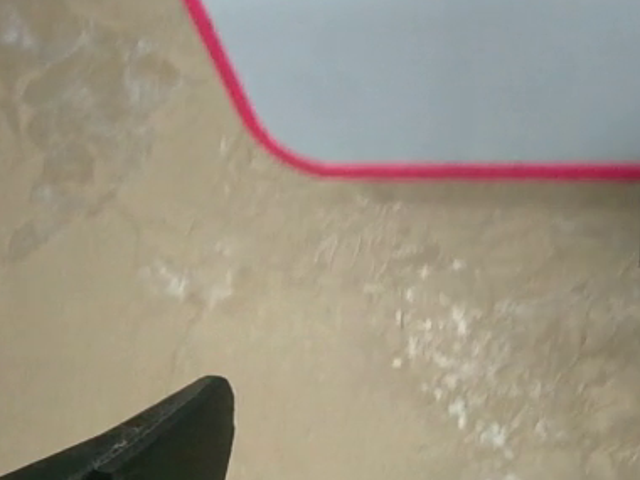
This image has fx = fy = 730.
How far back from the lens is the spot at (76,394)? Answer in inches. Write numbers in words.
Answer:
thirteen inches
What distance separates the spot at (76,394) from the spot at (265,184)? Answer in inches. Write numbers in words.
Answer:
five inches
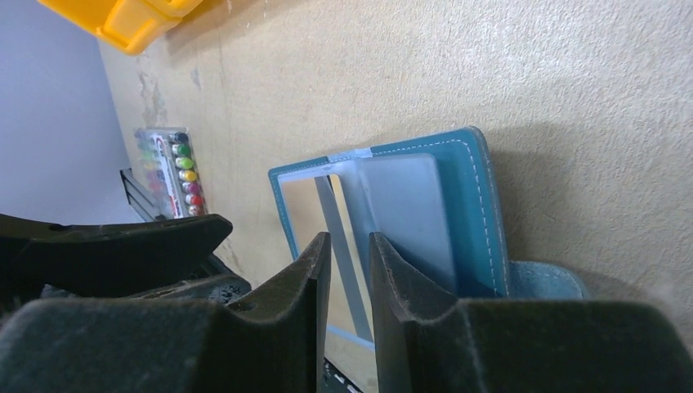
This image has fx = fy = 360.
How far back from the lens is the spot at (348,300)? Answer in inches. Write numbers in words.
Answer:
seven inches
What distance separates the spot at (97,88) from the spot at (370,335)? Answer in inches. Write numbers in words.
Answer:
twenty-three inches
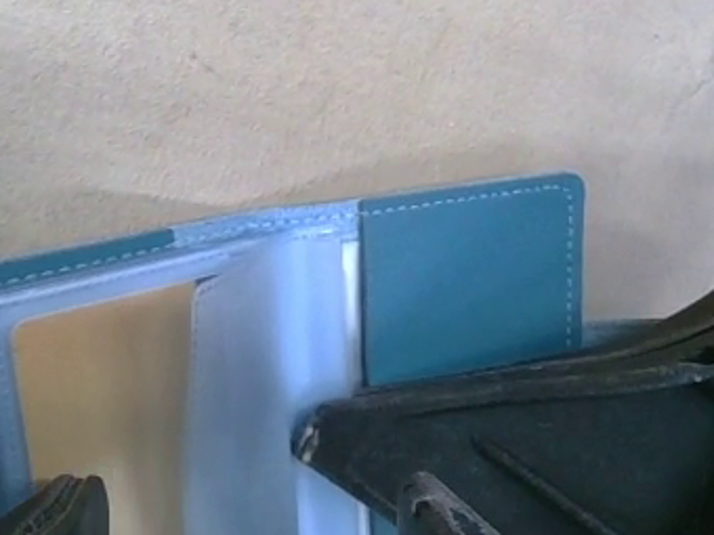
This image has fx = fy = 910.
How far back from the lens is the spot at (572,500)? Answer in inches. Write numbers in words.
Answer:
seven inches
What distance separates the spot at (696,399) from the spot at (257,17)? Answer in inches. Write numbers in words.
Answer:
four inches
